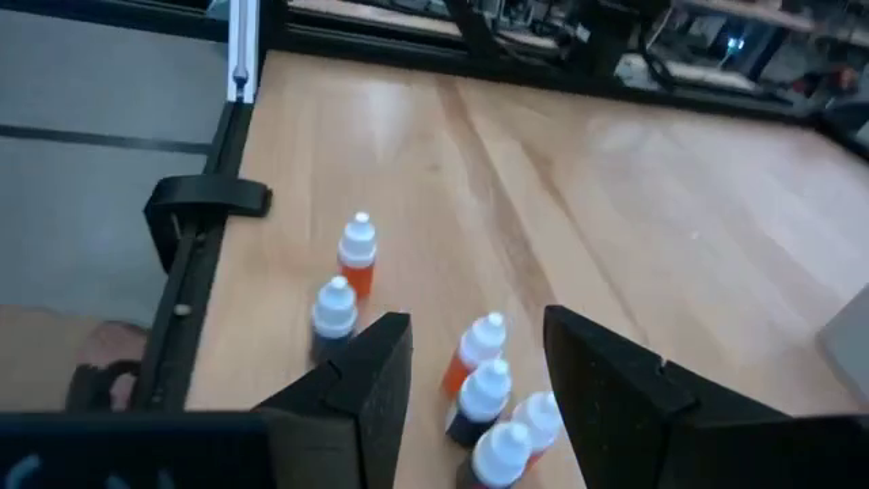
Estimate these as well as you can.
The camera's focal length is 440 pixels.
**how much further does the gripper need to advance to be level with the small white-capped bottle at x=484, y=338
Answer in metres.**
0.054 metres.

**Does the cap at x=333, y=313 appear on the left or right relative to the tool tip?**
Left.

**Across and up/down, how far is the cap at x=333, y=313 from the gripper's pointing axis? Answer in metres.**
Left: 0.051 metres / down: 0.029 metres.

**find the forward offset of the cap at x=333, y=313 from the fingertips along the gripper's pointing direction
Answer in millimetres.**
55 millimetres.

